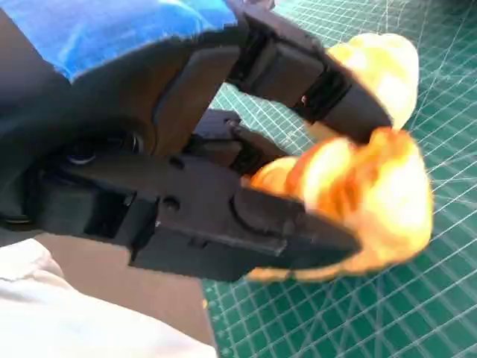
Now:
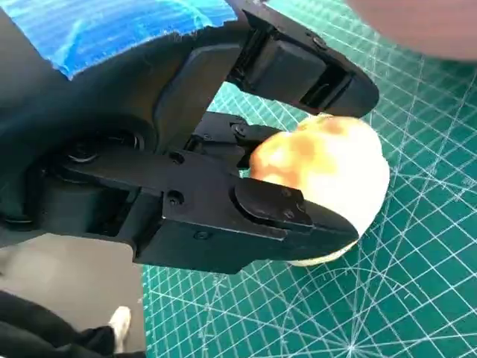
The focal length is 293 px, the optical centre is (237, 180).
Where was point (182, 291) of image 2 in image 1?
hidden
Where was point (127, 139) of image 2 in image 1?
on the gripper
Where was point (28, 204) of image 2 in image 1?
on the gripper
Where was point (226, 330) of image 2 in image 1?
hidden
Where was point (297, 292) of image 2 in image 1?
hidden
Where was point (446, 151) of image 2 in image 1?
[447, 57]
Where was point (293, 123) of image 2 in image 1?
hidden
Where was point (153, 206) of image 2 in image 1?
on the gripper
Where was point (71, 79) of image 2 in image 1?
on the gripper
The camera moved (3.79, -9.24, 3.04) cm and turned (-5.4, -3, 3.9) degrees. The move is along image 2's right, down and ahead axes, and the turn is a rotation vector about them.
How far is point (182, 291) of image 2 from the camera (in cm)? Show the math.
In image 1: hidden, so can't triangulate
Estimated depth: about 20.2 cm
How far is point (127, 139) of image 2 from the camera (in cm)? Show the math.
In image 1: it moves with the camera, so can't triangulate
Estimated depth: about 6.8 cm
